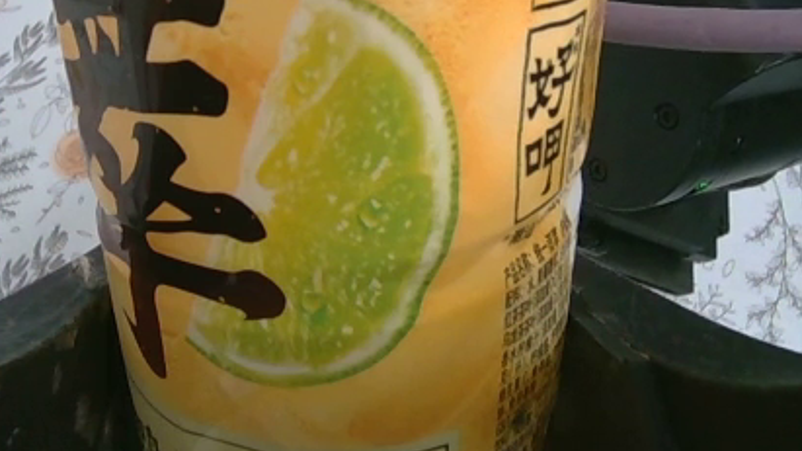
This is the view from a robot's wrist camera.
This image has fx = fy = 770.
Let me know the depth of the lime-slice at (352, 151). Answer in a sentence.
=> The lime-slice at (352, 151) lies at roughly 7.5 cm from the camera.
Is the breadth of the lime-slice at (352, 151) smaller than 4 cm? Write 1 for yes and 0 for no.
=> 1
